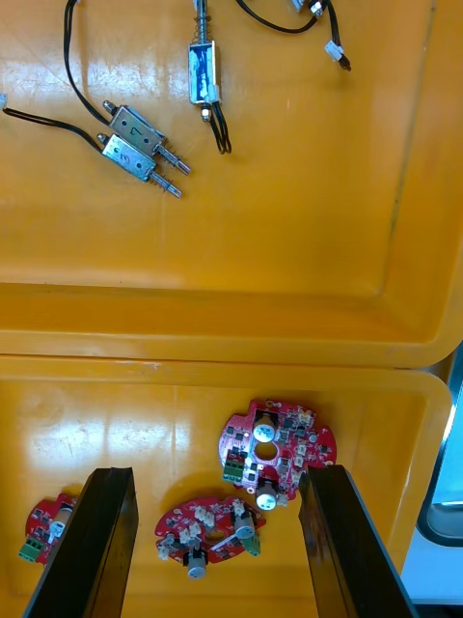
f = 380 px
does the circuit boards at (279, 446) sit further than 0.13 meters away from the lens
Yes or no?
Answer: Yes.
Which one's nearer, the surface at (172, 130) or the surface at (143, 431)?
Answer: surface at (172, 130)
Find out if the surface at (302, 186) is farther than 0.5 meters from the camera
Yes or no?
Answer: No.
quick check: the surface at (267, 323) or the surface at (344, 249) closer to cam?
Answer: surface at (267, 323)
